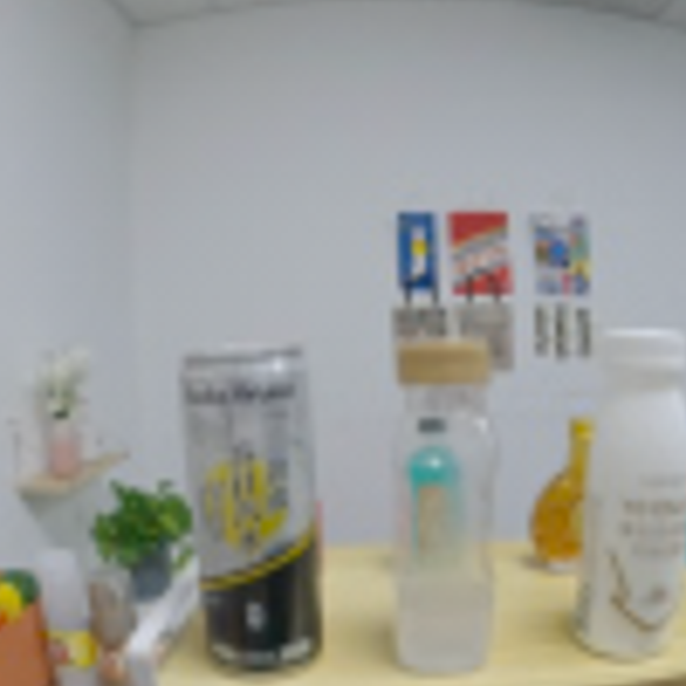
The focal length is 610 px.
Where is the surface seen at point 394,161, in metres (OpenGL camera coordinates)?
(0.185, 0.654, -2.066)

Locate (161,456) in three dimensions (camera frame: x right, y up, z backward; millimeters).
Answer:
(-674, -408, -2125)

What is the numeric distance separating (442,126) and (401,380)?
2.012 m

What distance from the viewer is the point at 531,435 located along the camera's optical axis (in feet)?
6.709

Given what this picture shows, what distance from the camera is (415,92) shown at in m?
2.062

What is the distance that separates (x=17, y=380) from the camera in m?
1.327

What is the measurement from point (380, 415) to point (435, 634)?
1.850 meters

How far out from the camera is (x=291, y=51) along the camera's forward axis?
2086 millimetres

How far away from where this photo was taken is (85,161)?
1752mm

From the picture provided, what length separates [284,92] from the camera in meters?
2.087

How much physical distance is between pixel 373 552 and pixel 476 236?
70.35 inches

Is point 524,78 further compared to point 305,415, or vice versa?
point 524,78

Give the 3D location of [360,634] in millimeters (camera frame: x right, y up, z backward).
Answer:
(10, -146, -277)

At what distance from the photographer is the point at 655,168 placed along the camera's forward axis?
6.620 ft

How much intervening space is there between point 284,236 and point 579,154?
112.7 cm

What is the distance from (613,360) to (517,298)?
6.154 feet

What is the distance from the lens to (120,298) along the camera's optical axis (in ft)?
6.584

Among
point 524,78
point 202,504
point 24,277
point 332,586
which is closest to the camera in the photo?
point 202,504

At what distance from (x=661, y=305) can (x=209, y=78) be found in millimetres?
1876

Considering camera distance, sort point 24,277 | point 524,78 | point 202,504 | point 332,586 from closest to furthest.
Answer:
point 202,504
point 332,586
point 24,277
point 524,78

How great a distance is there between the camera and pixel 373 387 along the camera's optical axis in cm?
207.5

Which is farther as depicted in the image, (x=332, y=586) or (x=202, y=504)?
(x=332, y=586)

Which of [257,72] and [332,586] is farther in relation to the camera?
[257,72]
